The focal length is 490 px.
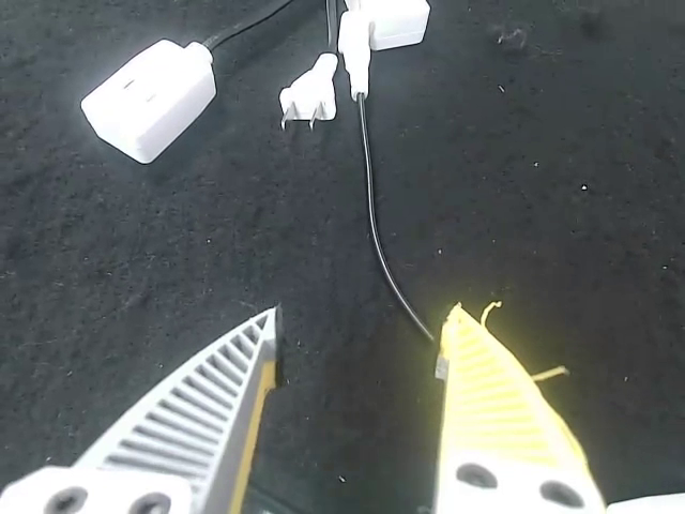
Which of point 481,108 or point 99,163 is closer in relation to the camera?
point 99,163

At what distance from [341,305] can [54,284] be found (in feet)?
0.346

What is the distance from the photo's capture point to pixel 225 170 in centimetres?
20.7

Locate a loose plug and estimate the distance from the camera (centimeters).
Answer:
(307, 102), 21.6 centimeters

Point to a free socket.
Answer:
[151, 97]

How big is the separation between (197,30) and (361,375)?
186 millimetres

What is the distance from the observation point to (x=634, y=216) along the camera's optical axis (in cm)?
21.5

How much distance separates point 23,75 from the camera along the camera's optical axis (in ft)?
0.725

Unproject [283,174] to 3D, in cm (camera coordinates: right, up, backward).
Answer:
(-2.0, 3.3, -20.9)

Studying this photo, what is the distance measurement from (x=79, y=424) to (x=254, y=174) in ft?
0.370

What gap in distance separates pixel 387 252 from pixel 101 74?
15.5 cm

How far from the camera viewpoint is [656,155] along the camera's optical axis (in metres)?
0.233

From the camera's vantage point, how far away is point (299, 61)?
241mm

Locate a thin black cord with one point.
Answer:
(381,245)

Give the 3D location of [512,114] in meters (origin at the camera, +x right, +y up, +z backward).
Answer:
(0.089, 0.066, -0.238)

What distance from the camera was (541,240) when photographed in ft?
0.674

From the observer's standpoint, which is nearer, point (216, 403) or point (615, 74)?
point (216, 403)

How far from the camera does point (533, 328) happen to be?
187 mm

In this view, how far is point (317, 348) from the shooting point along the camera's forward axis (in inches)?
6.90

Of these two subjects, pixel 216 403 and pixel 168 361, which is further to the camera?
pixel 168 361
